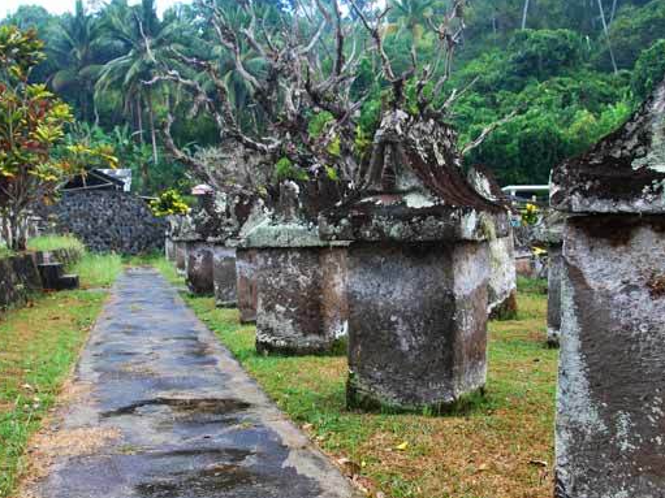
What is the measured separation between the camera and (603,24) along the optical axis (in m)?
47.2

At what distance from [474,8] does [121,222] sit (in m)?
26.3

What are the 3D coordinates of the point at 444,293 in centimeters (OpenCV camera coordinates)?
(75, 30, 552)

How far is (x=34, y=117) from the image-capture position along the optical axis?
14.7 meters

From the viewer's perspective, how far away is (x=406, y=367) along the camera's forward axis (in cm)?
564

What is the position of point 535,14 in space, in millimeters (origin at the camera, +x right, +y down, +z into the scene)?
(12564, -14497, 51250)

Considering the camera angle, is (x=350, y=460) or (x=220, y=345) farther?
(x=220, y=345)

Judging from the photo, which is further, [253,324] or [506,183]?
[506,183]

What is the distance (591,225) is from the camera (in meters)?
3.09

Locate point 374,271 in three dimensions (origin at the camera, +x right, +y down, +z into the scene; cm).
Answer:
(29, 16, 576)

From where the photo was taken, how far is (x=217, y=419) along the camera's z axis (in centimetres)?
559

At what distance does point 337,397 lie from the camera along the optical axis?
6.30m

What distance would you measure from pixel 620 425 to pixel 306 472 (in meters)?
1.81

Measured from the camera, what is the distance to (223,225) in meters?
15.3

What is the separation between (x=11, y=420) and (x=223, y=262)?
9103mm

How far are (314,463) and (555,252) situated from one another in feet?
20.5

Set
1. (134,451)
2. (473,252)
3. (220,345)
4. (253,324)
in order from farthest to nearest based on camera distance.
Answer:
(253,324), (220,345), (473,252), (134,451)

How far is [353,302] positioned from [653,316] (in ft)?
10.0

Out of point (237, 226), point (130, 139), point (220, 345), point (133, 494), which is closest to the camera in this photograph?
point (133, 494)

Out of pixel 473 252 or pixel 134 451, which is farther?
pixel 473 252

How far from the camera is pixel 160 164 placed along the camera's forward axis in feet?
152

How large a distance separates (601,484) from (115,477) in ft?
8.03

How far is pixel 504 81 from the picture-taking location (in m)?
36.8
